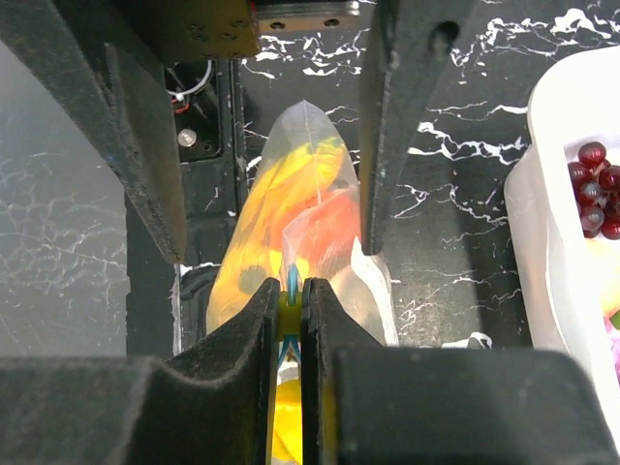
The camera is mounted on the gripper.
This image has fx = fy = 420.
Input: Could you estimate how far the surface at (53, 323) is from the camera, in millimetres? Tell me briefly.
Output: It's roughly 430 millimeters from the lens.
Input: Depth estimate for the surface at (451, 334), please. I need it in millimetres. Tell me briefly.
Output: I'd estimate 386 millimeters.
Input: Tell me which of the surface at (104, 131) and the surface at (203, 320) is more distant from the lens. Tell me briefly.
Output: the surface at (203, 320)
